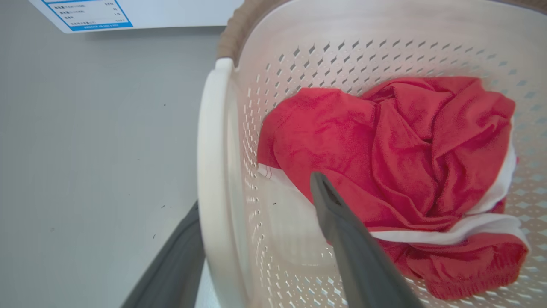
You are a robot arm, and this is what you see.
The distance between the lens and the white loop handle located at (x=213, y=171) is 73 mm.
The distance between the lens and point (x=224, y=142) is 76 mm.
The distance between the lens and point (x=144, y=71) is 251 mm.
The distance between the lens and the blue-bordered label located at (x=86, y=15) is 220 mm.
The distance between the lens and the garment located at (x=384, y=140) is 194 mm.
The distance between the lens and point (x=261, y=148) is 232 mm.
